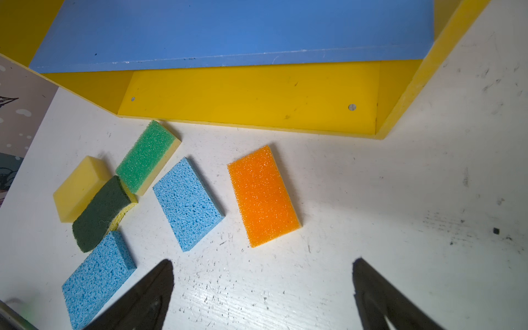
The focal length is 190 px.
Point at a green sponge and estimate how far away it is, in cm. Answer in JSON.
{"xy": [147, 157], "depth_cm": 32.6}
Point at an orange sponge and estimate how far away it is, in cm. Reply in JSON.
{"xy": [270, 219], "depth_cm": 24.0}
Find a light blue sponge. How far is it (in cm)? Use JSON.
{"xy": [103, 272], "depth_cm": 29.5}
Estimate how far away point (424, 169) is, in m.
0.222
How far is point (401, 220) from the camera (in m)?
0.215
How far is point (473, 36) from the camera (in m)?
0.245
